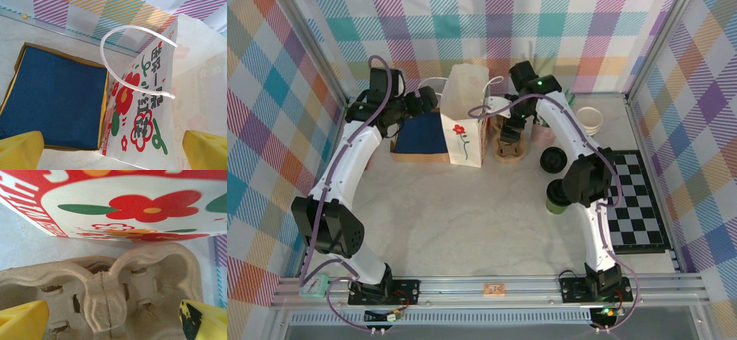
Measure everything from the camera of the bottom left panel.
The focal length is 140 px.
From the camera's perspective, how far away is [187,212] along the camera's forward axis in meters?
0.074

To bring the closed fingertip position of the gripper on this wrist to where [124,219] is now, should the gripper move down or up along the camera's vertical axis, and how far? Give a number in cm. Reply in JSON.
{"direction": "up", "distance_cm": 5.9}

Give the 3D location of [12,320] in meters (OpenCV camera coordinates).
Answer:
(-0.048, 0.031, 0.067)

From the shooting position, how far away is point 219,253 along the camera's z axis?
332 mm

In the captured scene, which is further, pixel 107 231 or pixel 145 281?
pixel 145 281

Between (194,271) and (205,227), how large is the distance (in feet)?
0.229

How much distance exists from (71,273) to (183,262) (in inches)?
4.88

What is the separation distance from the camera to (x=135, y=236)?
0.170m

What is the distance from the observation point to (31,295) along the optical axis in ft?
0.490

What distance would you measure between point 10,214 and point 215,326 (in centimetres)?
27.9

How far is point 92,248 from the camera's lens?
0.252m

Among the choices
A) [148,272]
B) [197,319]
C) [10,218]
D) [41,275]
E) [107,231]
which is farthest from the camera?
[10,218]

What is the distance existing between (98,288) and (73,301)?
50mm

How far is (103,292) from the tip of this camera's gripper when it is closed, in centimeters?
3.5

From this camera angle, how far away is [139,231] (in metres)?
0.132

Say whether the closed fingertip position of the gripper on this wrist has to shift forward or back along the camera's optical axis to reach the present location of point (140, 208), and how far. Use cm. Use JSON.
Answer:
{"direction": "back", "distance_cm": 2.2}

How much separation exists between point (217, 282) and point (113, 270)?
0.337 m

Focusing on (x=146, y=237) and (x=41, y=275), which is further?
(x=146, y=237)

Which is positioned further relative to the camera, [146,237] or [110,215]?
[146,237]

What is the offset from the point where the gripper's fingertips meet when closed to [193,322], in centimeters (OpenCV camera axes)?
(4.6, 0.4, -1.3)

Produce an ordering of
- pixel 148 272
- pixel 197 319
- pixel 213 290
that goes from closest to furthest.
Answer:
1. pixel 197 319
2. pixel 148 272
3. pixel 213 290

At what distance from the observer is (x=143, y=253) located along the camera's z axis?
0.442ft

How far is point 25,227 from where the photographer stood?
8.89 inches

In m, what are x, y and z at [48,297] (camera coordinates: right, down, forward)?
(-0.069, 0.046, 0.152)

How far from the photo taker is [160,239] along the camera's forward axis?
19.6cm

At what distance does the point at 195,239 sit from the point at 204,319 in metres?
0.282

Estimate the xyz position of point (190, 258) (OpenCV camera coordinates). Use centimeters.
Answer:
(8.6, 0.3, 15.3)
